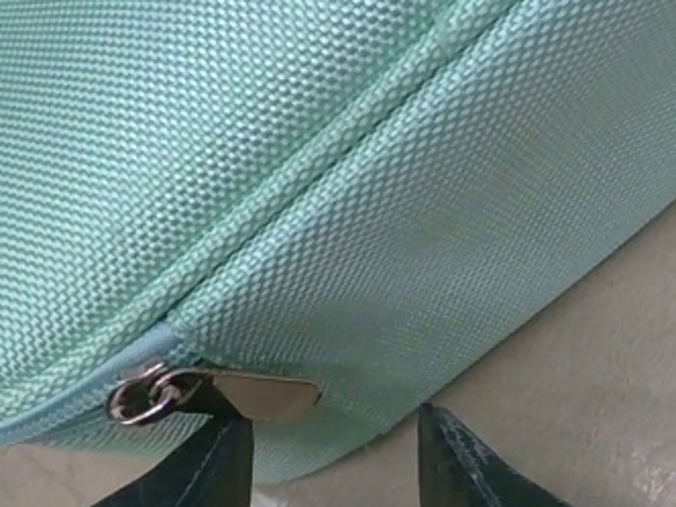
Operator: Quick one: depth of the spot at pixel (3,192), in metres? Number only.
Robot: 0.126
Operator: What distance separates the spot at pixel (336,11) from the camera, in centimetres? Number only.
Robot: 11.1
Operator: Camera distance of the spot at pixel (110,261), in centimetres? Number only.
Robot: 11.5
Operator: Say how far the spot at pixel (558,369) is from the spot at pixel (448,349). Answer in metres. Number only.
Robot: 0.033
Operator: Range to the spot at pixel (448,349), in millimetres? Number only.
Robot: 163
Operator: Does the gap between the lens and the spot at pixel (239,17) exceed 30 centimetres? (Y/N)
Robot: N.
